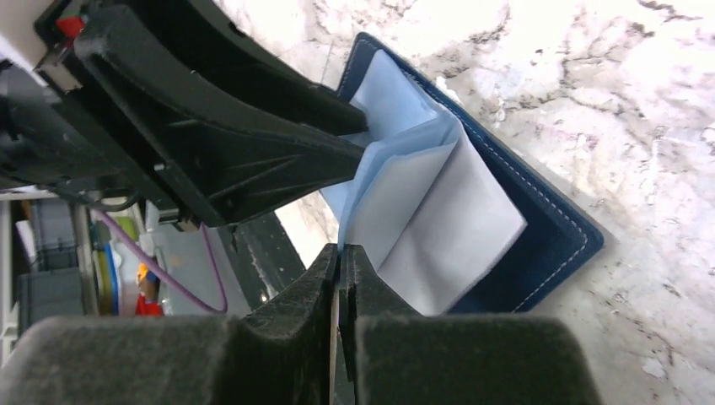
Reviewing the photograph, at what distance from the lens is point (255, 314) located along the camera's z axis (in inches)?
3.09

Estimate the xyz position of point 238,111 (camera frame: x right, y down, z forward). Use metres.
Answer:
(-0.047, -0.036, 0.141)

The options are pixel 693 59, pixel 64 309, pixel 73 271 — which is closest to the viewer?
pixel 693 59

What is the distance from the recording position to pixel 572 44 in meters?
0.126

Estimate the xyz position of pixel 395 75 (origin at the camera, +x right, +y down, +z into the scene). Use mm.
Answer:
(18, -64, 181)

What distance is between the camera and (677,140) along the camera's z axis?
107 mm

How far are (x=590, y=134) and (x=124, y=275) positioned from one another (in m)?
2.226

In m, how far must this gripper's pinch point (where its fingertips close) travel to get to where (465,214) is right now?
0.053

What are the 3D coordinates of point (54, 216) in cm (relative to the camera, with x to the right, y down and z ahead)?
(-176.6, 6.5, 208.5)

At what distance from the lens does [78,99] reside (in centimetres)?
12.0

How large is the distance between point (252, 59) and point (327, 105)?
4.0cm

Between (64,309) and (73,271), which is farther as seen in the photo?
(73,271)

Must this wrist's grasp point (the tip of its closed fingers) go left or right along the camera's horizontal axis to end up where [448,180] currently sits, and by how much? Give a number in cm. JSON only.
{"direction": "right", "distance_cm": 4.5}

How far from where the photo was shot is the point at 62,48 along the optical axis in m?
0.115

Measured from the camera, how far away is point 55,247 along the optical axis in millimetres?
1983

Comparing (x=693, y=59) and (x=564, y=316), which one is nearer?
(x=693, y=59)

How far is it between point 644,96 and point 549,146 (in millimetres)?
32

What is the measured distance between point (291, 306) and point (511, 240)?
91 millimetres

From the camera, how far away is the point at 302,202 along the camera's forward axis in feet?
0.929

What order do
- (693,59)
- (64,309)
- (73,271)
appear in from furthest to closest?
(73,271), (64,309), (693,59)

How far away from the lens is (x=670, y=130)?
0.108 metres

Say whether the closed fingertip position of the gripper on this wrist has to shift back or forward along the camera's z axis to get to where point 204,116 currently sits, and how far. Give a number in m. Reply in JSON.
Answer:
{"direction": "back", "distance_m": 0.020}

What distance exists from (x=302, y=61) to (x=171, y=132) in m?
0.147

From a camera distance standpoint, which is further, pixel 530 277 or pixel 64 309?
pixel 64 309

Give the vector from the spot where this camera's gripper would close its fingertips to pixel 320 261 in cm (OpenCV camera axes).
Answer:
(-0.6, 0.0, -2.9)

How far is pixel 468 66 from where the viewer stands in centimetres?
15.8
